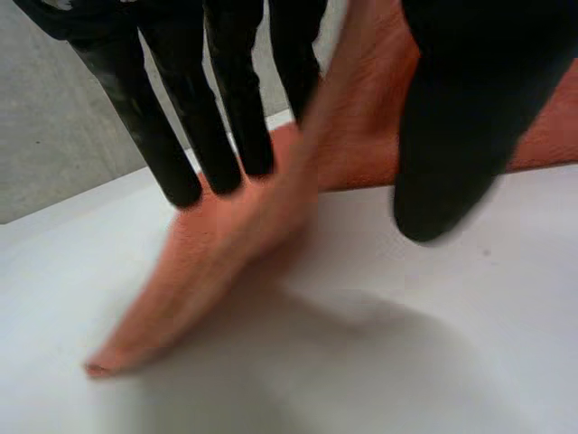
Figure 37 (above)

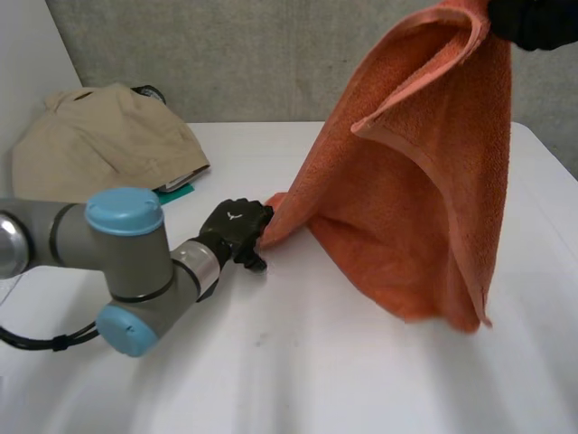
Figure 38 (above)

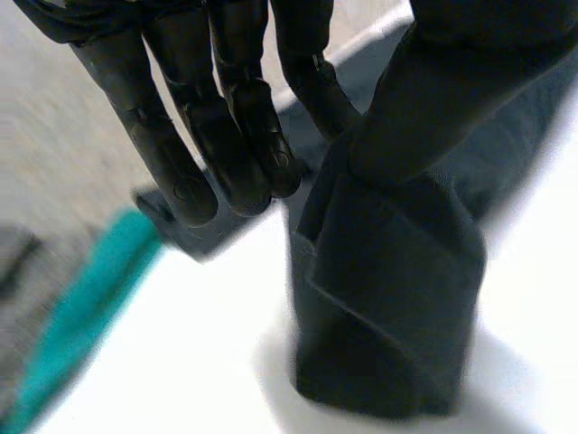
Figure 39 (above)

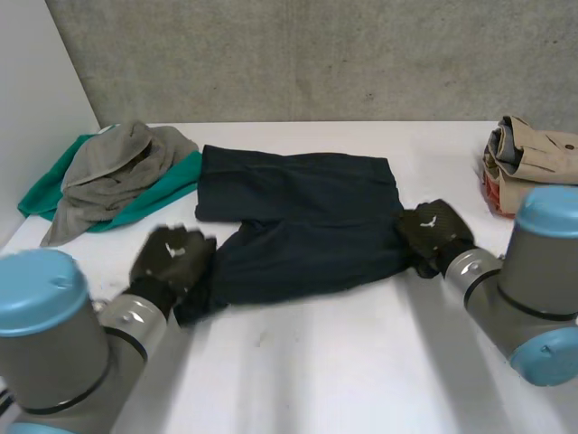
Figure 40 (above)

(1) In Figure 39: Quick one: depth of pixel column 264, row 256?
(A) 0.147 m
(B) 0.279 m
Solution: B
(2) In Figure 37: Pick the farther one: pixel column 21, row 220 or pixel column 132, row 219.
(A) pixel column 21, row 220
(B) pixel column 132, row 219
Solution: A
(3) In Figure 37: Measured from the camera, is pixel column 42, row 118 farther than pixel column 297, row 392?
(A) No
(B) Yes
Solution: B
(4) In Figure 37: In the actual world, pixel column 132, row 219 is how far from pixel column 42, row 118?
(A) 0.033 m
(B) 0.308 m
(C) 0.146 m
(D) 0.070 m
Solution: B
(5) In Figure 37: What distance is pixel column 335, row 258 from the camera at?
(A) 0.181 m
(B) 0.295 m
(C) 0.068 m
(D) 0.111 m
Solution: A
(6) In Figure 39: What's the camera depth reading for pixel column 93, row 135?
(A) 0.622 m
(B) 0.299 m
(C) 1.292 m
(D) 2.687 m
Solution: A
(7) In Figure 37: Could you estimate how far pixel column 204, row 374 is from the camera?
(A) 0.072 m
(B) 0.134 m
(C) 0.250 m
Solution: B
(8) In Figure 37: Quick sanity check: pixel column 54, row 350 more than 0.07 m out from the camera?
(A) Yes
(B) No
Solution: A
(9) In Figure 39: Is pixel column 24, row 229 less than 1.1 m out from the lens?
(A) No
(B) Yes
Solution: B
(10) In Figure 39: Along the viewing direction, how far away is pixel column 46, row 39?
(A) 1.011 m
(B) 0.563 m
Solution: B
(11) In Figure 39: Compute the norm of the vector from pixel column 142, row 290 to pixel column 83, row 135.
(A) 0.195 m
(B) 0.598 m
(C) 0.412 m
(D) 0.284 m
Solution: C
